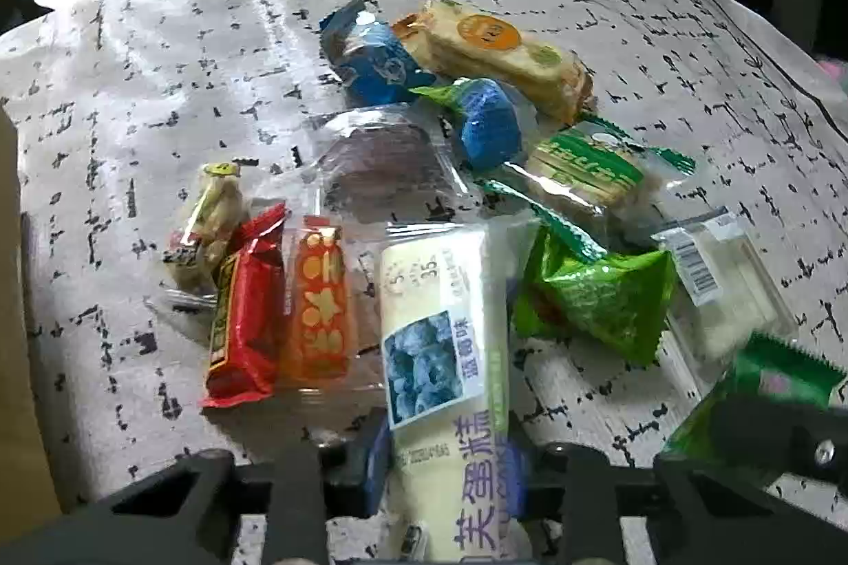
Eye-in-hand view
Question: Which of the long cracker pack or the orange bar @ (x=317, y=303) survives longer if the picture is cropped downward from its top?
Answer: The orange bar

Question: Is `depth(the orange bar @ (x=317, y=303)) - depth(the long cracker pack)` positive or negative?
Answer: Negative

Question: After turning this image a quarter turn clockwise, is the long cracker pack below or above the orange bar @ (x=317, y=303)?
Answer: Below

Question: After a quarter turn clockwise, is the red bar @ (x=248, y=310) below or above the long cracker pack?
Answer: Above

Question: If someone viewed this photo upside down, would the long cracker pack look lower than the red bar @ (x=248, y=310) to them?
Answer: Yes

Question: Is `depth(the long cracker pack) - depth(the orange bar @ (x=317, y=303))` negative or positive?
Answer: Positive

